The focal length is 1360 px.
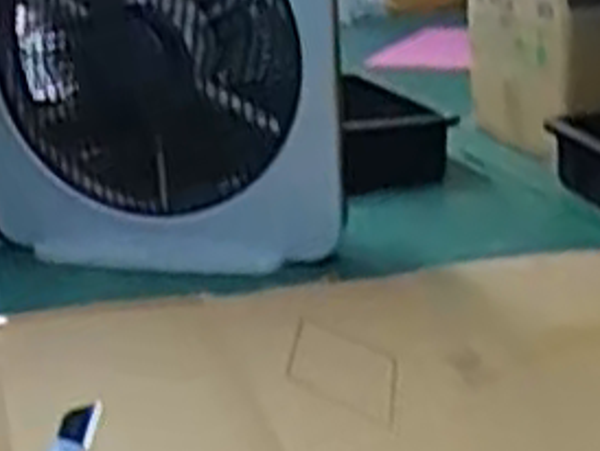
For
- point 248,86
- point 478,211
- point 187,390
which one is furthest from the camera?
point 478,211

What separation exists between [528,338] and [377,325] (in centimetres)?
13.1

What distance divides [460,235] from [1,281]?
0.496m

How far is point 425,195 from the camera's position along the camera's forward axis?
63.90 inches

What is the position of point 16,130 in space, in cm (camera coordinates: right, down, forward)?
(-28.9, -9.7, 140.4)

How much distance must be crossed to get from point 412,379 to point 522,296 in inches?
7.48

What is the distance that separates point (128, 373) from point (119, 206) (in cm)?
30.8

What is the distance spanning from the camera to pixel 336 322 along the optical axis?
3.798 ft

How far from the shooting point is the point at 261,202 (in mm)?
1330

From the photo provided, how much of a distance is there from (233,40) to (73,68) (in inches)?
6.72

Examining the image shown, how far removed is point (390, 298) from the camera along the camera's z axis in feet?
4.029

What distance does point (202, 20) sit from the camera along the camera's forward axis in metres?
1.355

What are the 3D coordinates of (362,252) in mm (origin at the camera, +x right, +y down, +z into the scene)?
(65, 29, 1418)

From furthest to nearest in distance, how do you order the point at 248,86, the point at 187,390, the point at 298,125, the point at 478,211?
the point at 478,211 > the point at 248,86 > the point at 298,125 > the point at 187,390

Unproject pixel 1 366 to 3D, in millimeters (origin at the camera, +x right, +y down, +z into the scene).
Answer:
(-245, 116, 1124)

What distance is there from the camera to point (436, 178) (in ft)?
5.510

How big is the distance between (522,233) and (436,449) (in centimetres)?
63.6

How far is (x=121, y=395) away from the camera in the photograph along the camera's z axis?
1084mm

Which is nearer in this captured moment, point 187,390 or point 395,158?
point 187,390

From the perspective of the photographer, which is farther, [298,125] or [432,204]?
[432,204]

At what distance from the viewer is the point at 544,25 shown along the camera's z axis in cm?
167.8

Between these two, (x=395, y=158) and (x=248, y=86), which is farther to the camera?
(x=395, y=158)

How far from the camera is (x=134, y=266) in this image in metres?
1.388
